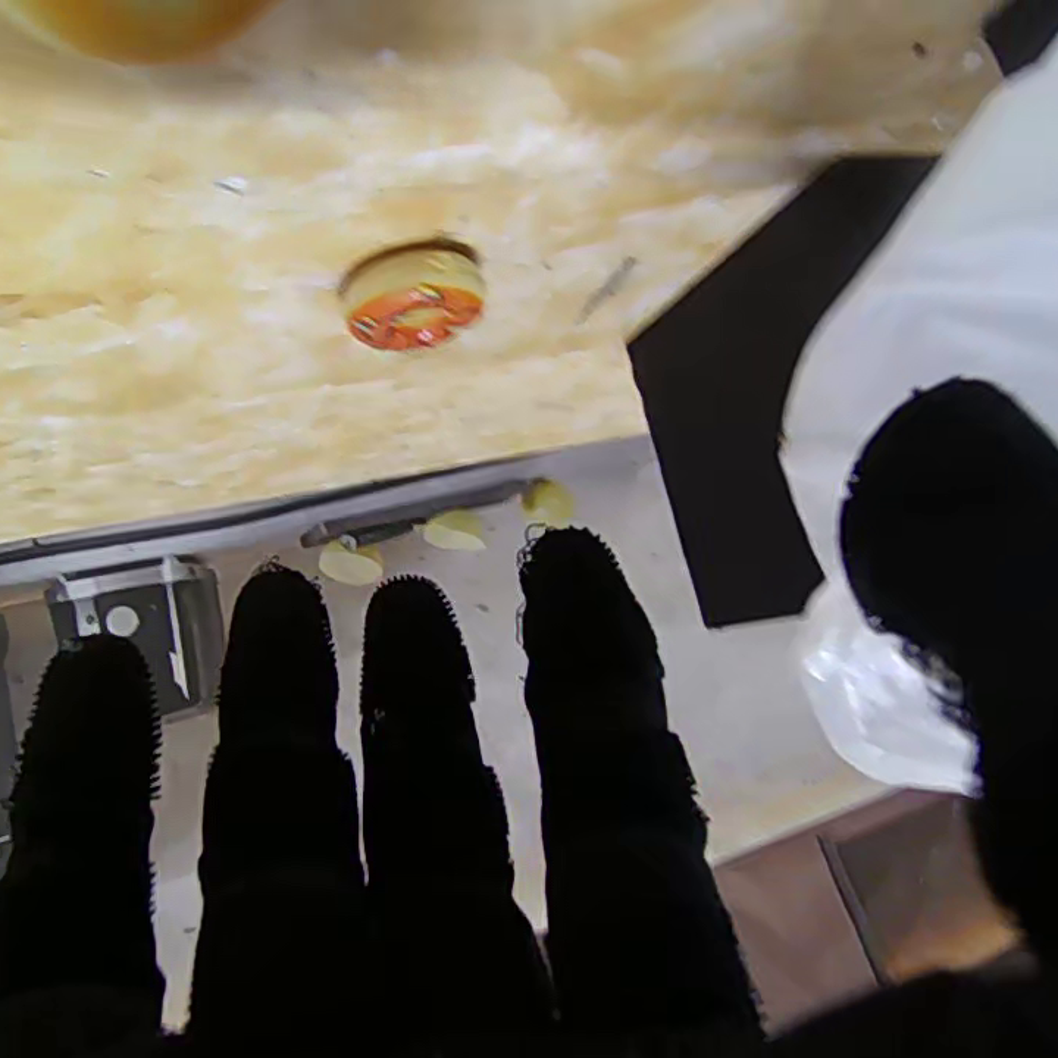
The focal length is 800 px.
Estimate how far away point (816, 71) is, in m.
0.215
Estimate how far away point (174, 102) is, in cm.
16.9
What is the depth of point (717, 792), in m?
0.576
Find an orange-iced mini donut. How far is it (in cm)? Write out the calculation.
Pixel: (412, 296)
Edge pixels: (343, 315), (484, 279)
Size in pixels = √((484 - 343)² + (315 - 279)²) = 146 px
Physical size ≈ 4.8 cm
Distance = focal length × physical size / size in pixels = 800 × 4.8 / 146 = 26.3 cm
